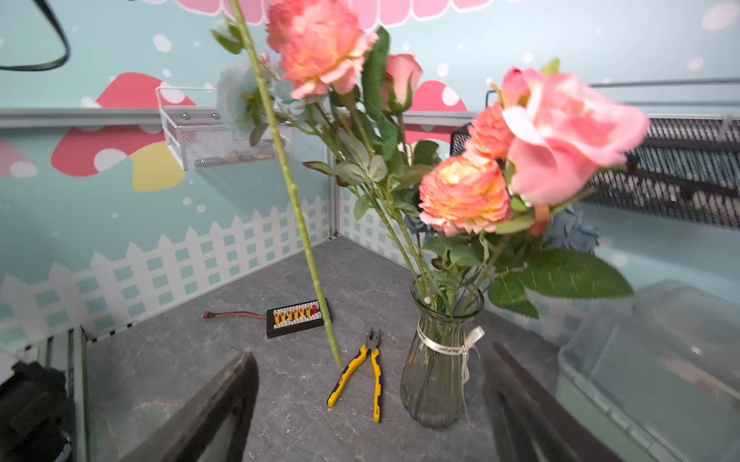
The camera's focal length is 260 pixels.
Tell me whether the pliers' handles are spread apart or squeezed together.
The pliers' handles are spread apart.

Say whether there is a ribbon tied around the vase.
Yes, a pale ribbon is tied around the vase's neck.

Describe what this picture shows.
A glass vase of pink and orange flowers stands on a grey surface near yellow-and-black pliers and a black connector board, with a green stem in front and pastel walls decorated with mushrooms and a white picket fence behind.

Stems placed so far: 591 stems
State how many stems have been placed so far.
591 stems

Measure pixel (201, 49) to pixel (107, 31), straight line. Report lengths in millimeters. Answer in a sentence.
The distance separating pixel (201, 49) and pixel (107, 31) is roughly 166mm.

